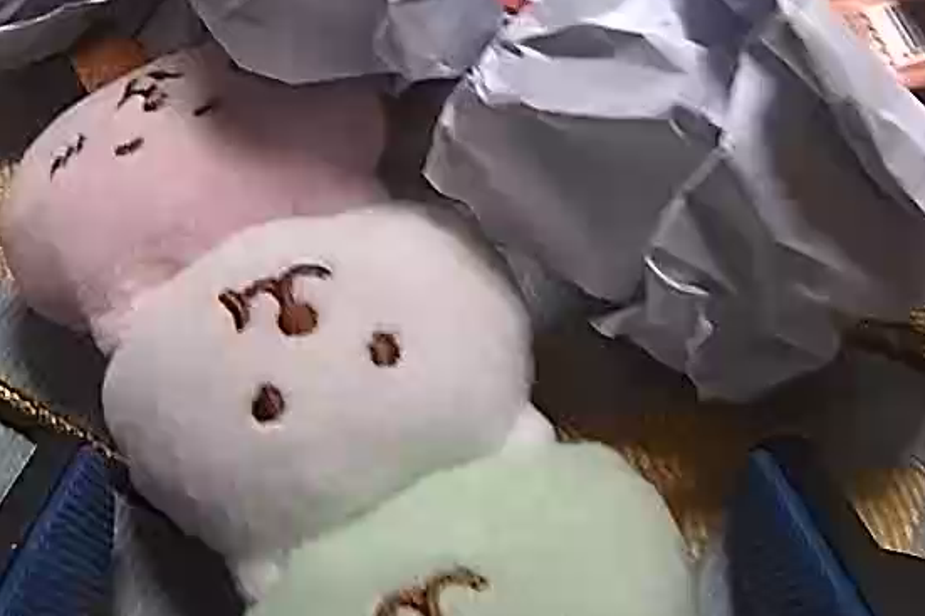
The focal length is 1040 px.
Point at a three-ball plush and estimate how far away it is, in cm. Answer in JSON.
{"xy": [383, 452], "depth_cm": 10.4}
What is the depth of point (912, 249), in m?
0.089
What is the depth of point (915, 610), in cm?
8.0
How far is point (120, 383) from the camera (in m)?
0.115
